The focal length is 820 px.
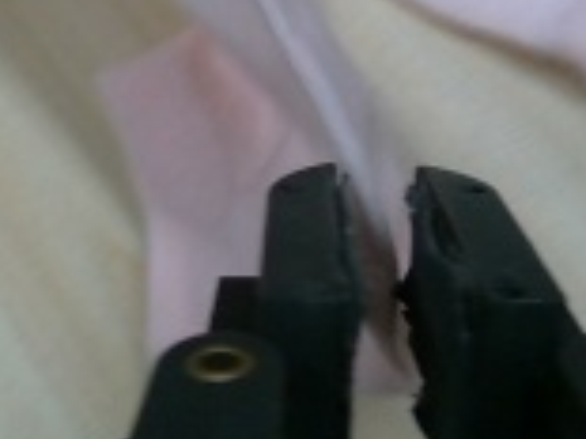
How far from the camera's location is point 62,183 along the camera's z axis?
0.530ft

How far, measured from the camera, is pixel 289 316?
7.0cm

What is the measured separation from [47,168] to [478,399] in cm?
11.2

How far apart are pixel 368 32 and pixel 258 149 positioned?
36 millimetres

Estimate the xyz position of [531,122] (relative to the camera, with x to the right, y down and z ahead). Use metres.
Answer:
(0.049, -0.020, 0.167)

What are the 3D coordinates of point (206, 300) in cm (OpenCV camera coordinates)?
(-1.6, 1.5, 15.4)

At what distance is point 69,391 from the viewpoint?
5.93 inches

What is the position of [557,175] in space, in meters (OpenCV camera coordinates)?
(0.053, -0.009, 0.163)

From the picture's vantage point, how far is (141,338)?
6.04 inches

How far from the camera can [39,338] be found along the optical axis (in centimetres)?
15.3

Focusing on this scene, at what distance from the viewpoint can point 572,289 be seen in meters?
0.157

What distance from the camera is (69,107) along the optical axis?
166 mm

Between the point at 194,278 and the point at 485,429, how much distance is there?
3.46 inches

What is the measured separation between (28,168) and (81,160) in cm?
1.0

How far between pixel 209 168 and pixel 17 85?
0.044m

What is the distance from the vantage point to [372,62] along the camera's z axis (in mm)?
170

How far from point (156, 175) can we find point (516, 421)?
102mm

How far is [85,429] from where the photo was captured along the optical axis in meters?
0.149
